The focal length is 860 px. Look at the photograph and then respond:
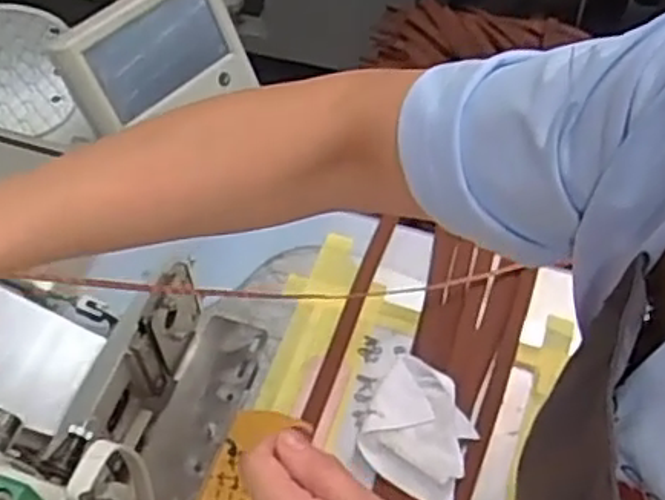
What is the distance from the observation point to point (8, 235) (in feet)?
1.29

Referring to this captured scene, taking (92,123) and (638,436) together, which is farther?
(92,123)

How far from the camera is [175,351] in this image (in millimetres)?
662

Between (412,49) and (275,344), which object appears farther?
(412,49)

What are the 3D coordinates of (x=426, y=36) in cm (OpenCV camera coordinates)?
(15.0, -34.1, 137.3)

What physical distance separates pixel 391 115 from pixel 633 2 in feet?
6.41

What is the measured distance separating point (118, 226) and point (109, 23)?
52.8cm

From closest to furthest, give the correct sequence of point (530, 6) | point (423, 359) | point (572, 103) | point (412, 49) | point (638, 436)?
1. point (638, 436)
2. point (572, 103)
3. point (423, 359)
4. point (412, 49)
5. point (530, 6)

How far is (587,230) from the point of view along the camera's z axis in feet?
1.20

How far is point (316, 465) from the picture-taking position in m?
0.36

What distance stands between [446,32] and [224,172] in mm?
1034

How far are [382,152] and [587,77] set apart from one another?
5.06 inches

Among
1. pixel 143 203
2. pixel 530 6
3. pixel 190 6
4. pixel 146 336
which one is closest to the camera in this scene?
pixel 143 203

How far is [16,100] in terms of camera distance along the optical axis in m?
1.08

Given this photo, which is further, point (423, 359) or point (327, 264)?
point (327, 264)

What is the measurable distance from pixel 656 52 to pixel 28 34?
35.53 inches

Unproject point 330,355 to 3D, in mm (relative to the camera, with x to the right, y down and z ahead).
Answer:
(-2, 87, 710)

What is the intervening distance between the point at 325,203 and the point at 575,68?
15.8 cm

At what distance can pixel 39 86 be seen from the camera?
1077mm

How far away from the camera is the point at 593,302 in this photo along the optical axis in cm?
39.4

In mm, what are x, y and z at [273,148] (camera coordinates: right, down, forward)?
(-29, -51, 428)

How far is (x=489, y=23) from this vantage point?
1.38 metres

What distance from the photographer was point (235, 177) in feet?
1.40
